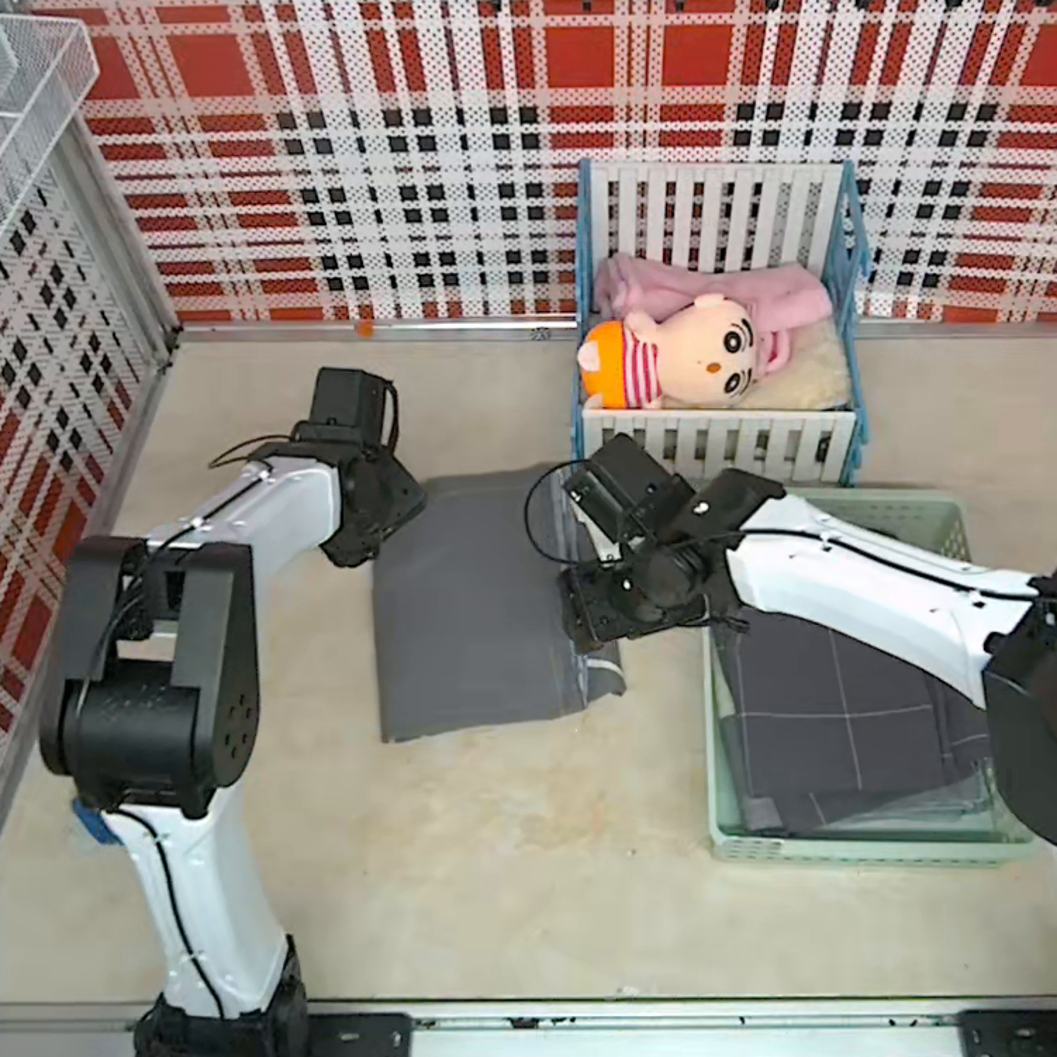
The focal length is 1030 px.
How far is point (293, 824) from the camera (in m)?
0.89
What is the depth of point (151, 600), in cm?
56.6
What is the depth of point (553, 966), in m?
0.80
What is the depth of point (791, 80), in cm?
104.0
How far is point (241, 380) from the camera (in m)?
1.21
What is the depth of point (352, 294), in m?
1.27
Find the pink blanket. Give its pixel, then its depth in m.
(625, 286), 1.083 m
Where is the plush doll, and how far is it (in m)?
(705, 351), 1.013 m
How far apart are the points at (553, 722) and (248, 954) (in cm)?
33.4
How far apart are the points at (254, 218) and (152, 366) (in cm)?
24.5
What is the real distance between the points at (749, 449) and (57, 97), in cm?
69.4
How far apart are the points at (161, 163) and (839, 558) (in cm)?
86.9
